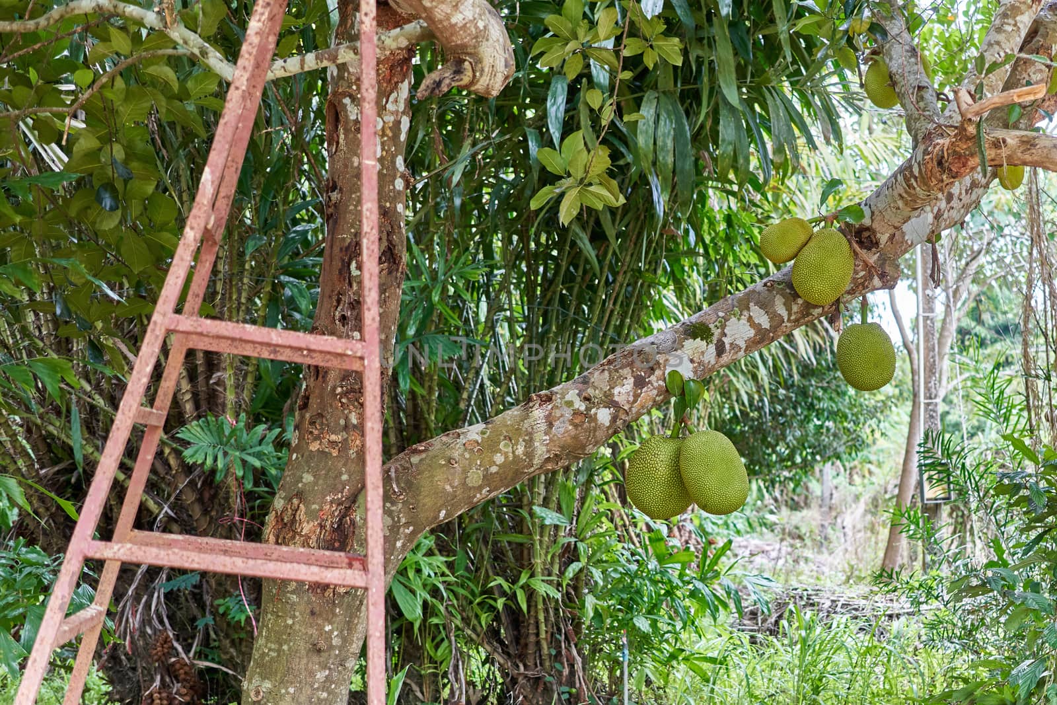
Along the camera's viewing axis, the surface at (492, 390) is 341.2 centimetres out.
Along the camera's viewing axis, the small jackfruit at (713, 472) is 258.3 centimetres out.
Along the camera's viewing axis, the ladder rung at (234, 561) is 177.1 centimetres out.
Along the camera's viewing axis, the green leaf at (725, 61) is 266.3 centimetres out.
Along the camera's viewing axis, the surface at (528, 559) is 333.1 centimetres out.
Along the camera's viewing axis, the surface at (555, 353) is 324.0 centimetres out.
